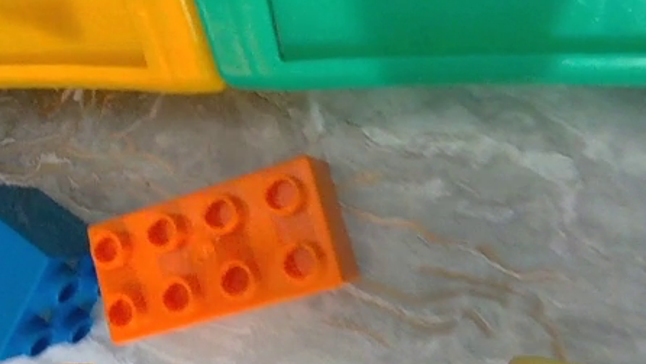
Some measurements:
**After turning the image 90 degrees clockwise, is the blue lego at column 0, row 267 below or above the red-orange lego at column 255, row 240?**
above

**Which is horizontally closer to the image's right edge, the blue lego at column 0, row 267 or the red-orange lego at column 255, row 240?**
the red-orange lego

